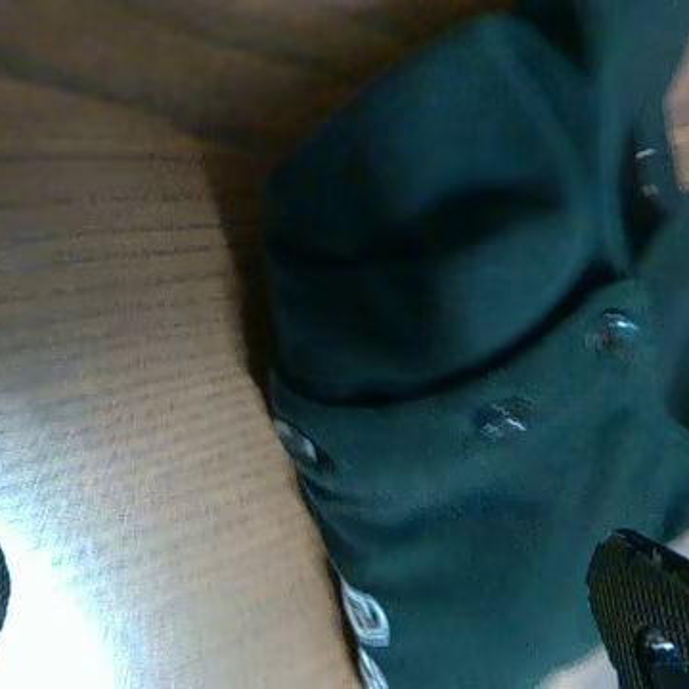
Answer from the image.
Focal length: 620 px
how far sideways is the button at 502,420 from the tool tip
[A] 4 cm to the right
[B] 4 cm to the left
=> A
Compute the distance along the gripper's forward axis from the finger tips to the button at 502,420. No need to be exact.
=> 4 cm
